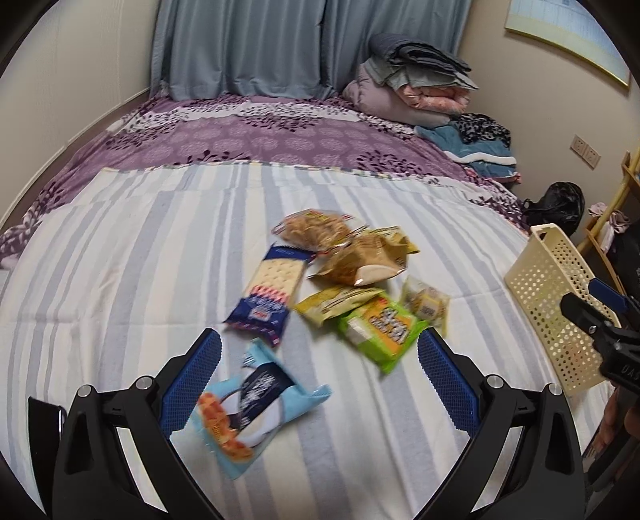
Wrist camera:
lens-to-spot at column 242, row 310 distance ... 21.2 centimetres
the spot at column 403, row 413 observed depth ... 18.6 centimetres
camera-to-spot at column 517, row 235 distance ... 46.9 centimetres
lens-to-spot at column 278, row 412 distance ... 14.1 centimetres
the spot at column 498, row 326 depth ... 26.3 centimetres
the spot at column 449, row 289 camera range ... 29.6 centimetres
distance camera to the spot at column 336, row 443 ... 16.4 centimetres
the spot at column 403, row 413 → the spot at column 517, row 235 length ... 55.2 centimetres
